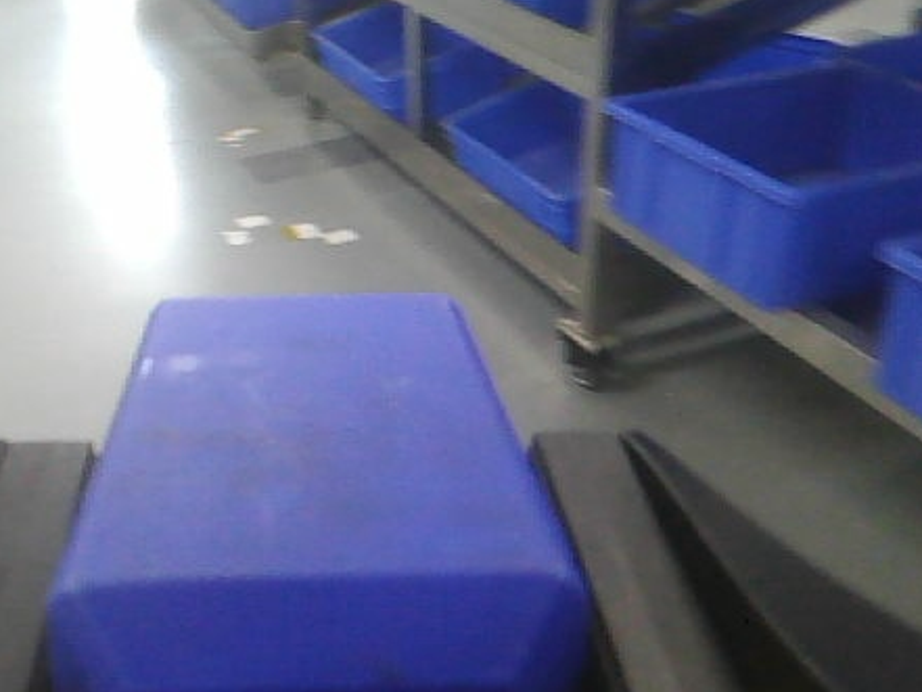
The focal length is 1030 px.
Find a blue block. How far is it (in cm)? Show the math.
Pixel: (320, 563)
Opposite edges: (74, 527), (563, 527)
Size in the image = 563 − 74 = 489 px
Physical size ≈ 4.4 cm
Distance from the camera = focal length × physical size ÷ size in the image = 1030 × 4.4 ÷ 489 = 9.3 cm
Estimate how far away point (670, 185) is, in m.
1.38
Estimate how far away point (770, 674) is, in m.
0.08
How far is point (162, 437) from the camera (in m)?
0.10
